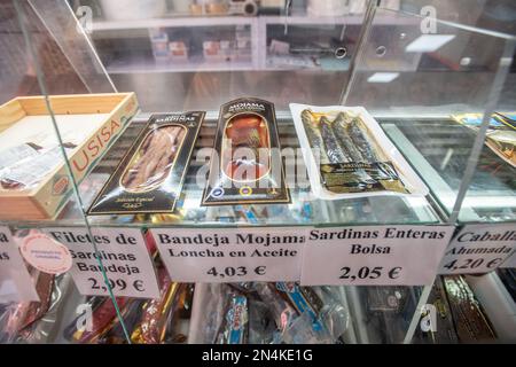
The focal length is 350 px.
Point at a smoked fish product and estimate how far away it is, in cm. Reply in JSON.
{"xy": [351, 154], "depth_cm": 41.2}
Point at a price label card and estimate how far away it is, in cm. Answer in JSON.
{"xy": [232, 254], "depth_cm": 37.8}
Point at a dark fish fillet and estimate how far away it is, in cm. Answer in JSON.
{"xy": [314, 135], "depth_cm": 44.3}
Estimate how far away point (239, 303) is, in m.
0.533
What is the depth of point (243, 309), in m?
0.526
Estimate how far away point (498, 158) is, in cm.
42.6
